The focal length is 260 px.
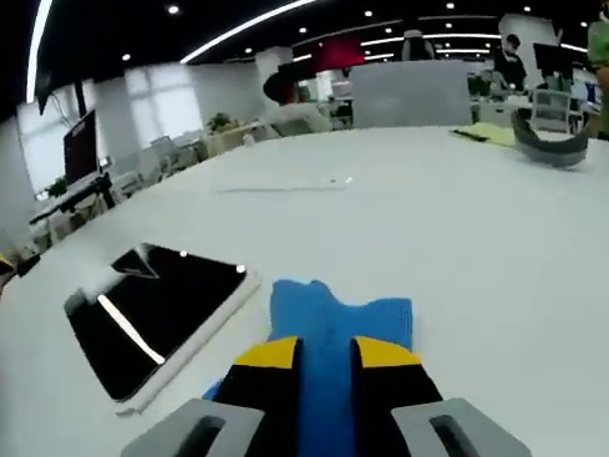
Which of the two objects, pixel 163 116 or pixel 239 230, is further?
pixel 163 116

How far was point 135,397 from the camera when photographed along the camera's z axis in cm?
11.2

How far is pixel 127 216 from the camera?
52.6 centimetres

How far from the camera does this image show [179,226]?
375 mm

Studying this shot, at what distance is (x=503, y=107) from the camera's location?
64.42 inches

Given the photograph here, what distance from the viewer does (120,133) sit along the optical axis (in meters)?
3.385

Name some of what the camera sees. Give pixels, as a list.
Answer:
- blue cleaning cloth [339,353]
- mirror [156,313]

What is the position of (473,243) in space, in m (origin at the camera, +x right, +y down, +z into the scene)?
(0.147, 0.014, 0.193)

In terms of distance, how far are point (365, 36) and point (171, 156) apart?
4892 mm

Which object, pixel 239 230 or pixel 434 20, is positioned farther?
pixel 434 20

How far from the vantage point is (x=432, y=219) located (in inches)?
9.57

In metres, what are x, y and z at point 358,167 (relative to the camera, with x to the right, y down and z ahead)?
(0.097, -0.111, 0.458)

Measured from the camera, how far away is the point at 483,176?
0.319 meters

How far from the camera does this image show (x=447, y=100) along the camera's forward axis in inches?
28.88

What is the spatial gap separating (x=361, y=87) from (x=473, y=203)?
2.671 feet

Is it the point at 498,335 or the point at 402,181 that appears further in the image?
the point at 402,181

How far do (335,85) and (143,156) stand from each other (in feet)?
10.271

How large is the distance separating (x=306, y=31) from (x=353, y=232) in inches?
226.02
